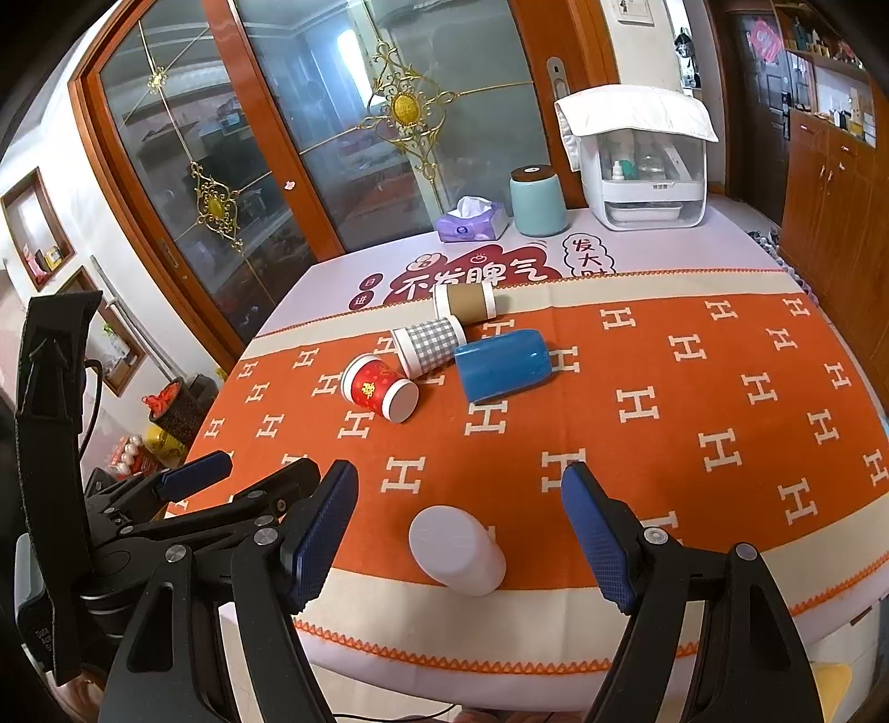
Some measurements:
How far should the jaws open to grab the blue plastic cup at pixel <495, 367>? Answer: 6.8cm.
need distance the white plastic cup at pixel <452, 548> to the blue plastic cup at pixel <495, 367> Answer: 21.0cm.
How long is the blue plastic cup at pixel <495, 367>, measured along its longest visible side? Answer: 10.3cm.
